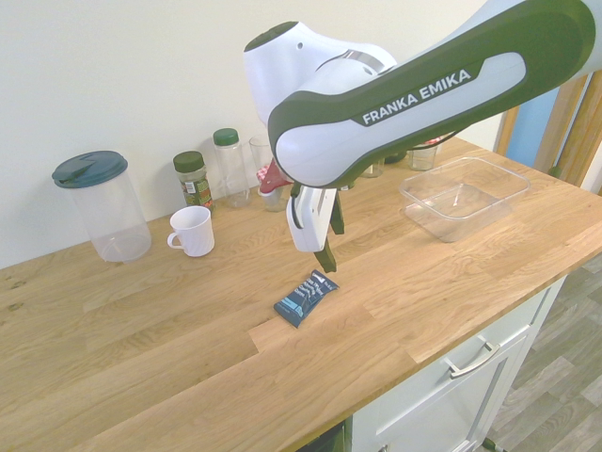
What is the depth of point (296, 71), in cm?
39.9
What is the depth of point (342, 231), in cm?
65.0
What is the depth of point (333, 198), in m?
0.550
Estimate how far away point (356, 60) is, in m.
0.368
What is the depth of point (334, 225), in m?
0.646
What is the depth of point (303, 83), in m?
0.407
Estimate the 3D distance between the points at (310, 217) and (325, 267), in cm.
15.5
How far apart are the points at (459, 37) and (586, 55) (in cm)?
7.5
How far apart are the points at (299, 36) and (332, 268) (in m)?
0.339
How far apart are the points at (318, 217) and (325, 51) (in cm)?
19.5
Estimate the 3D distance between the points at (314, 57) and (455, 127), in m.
0.184
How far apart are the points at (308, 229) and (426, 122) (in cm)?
22.3
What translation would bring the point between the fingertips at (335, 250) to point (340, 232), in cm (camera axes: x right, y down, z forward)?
1.1, -3.0, 2.5
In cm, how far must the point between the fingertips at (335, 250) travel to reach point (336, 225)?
4.5
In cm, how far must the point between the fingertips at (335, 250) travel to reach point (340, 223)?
4.7
